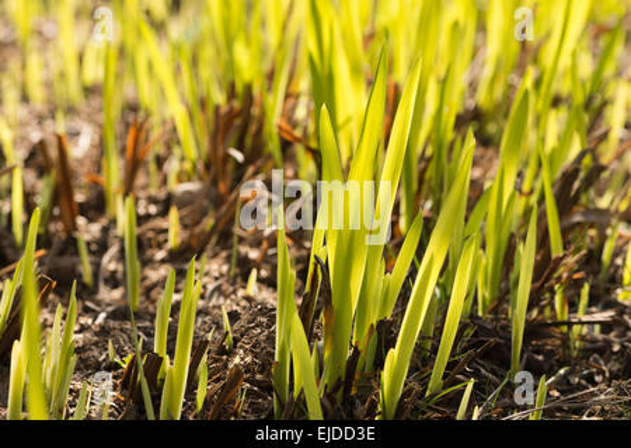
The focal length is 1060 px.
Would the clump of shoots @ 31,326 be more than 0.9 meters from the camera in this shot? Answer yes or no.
no
